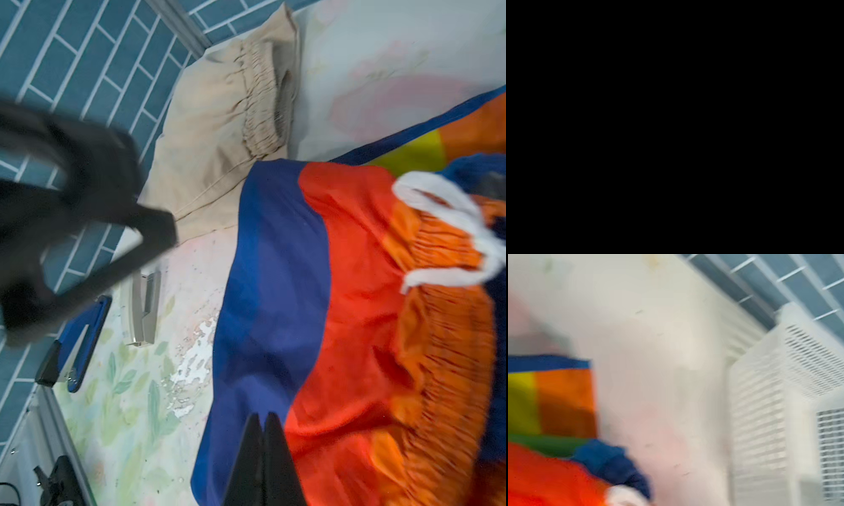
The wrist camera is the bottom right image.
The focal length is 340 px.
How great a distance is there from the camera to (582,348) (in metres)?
0.32

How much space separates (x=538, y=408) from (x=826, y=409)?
552 millimetres

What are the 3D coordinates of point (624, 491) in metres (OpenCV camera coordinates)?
(-0.031, 0.062, 0.189)

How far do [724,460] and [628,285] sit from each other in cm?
23.1

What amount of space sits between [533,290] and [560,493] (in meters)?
0.19

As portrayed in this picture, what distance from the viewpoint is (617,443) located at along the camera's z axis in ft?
1.06

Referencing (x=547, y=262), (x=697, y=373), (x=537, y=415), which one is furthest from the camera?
(x=697, y=373)

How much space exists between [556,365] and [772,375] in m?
0.25

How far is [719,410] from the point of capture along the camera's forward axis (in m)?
0.46

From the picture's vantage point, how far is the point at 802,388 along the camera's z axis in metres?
0.62

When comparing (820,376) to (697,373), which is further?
(820,376)

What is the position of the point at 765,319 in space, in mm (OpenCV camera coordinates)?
(145, -85, 611)

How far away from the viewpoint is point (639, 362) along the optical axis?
37.4 cm

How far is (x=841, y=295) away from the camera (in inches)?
23.96

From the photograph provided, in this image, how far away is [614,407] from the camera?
0.33 m

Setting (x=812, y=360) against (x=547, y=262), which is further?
(x=812, y=360)

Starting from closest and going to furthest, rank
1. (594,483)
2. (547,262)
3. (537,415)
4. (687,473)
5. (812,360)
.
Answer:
(594,483), (537,415), (547,262), (687,473), (812,360)

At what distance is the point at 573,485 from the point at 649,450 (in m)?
0.18

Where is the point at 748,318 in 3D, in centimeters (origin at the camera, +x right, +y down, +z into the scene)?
(11.0, -8.1, 57.2)

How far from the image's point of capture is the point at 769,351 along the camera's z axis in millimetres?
423

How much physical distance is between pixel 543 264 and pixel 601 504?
0.723 ft

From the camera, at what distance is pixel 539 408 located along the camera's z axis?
0.841 ft

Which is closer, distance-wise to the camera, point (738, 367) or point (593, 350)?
point (593, 350)
